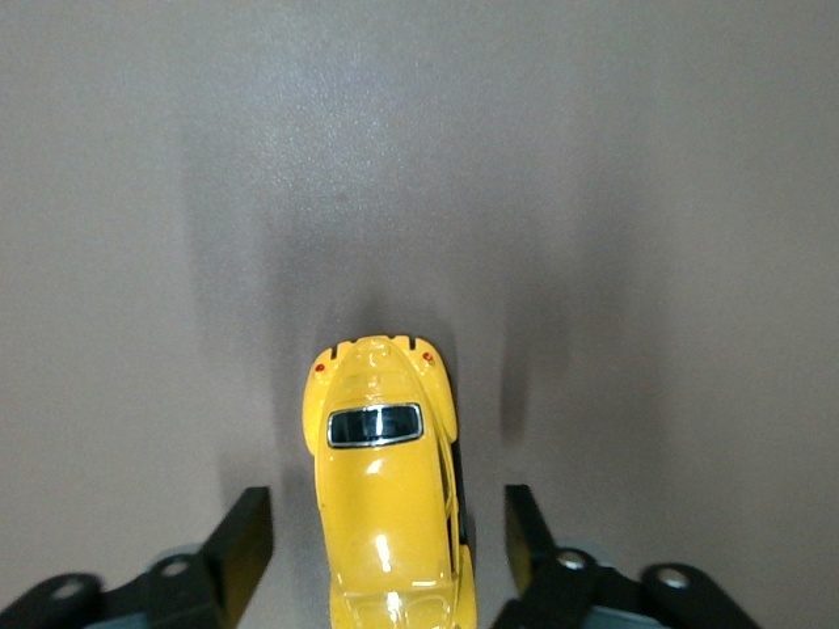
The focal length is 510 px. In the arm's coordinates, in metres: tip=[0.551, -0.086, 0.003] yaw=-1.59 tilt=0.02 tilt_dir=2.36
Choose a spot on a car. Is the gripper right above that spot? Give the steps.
Car: at (388, 492)
Spot straight below the gripper: (389, 501)
Offset right in the image ≈ 0.002 m
Offset up in the image ≈ 0.013 m
Image right, in the arm's axes = (cos(yaw), sin(yaw)) = (cos(-1.59), sin(-1.59)) = (-0.019, -1.000)
Image up, in the arm's axes = (-sin(yaw), cos(yaw)) = (1.000, -0.019)
Move = offset right * image right + offset up * image up = 0.002 * (-0.019, -1.000) + 0.013 * (1.000, -0.019) = (0.013, -0.002) m
New position = tip + move = (0.551, -0.086) + (0.013, -0.002) = (0.564, -0.088) m
Length of the move = sqrt(0.013^2 + (-0.002)^2) = 0.013 m
Lined up (within 0.02 m)? 0.013 < 0.02, so yes
